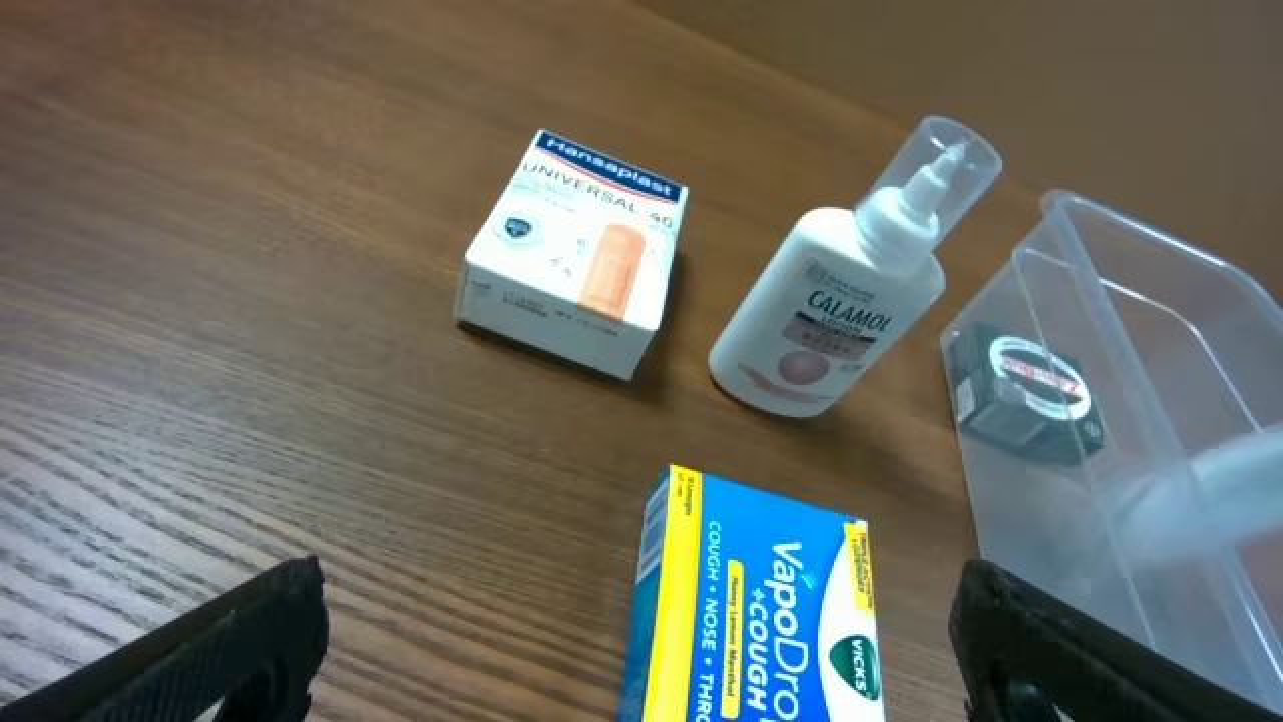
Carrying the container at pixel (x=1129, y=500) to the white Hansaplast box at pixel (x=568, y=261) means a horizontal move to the left in the frame.
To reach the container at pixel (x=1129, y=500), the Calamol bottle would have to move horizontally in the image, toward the right.
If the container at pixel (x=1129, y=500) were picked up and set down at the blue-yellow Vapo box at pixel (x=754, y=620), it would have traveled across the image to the left.
